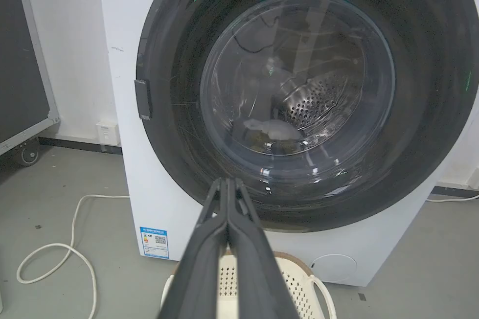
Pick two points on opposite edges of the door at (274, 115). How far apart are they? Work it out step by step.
Physical size ≈ 48.5 cm
Opposite edges: (139, 115), (468, 115)
Apparent size = 468 - 139 = 329 px
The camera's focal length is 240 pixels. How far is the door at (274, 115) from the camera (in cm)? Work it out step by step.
Distance = focal length * physical size / apparent size = 240 * 48.5 / 329 = 35.4 cm
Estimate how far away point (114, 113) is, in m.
1.034
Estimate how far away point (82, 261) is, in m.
0.651
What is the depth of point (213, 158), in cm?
44.8
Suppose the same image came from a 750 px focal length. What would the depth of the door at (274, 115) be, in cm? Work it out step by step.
Distance = focal length * physical size / apparent size = 750 * 48.5 / 329 = 110.6 cm
